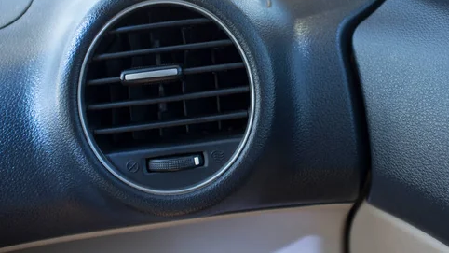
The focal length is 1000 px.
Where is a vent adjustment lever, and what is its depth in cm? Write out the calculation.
Position in the image: (175, 162)
Opposite edges: (147, 166), (203, 160)
Span in pixels = √((203 - 147)² + (166 - 160)²) = 56 px
Actual span ≈ 2.8 cm
Depth = focal length · actual span / span in pixels = 1000 · 2.8 / 56 = 50.0 cm
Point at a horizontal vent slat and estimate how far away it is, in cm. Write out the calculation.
Position in the image: (170, 99)
Opposite edges: (88, 108), (248, 90)
Span in pixels = √((248 - 88)² + (108 - 90)²) = 161 px
Actual span ≈ 8.0 cm
Depth = focal length · actual span / span in pixels = 1000 · 8.0 / 161 = 49.7 cm
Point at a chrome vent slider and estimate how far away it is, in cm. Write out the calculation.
Position in the image: (150, 75)
Opposite edges: (120, 77), (180, 72)
Span in pixels = √((180 - 120)² + (77 - 72)²) = 60 px
Actual span ≈ 2.9 cm
Depth = focal length · actual span / span in pixels = 1000 · 2.9 / 60 = 48.3 cm
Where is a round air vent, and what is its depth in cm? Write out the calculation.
Position in the image: (165, 97)
Opposite edges: (159, 0), (172, 192)
Span in pixels = √((172 - 159)² + (192 - 0)²) = 192 px
Actual span ≈ 9.7 cm
Depth = focal length · actual span / span in pixels = 1000 · 9.7 / 192 = 50.5 cm
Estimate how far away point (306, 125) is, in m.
0.510
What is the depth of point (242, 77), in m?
0.512
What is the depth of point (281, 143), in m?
0.507
